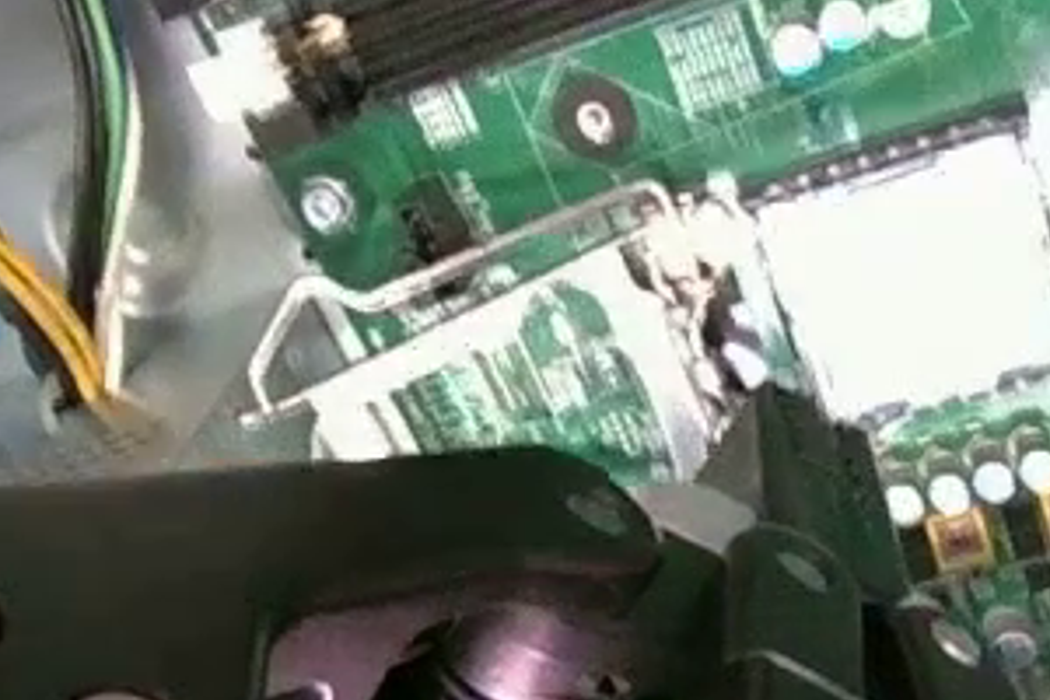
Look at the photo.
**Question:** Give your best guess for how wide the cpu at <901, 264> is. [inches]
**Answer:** 1.5 inches

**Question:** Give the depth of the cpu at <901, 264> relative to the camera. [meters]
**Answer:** 0.202 meters

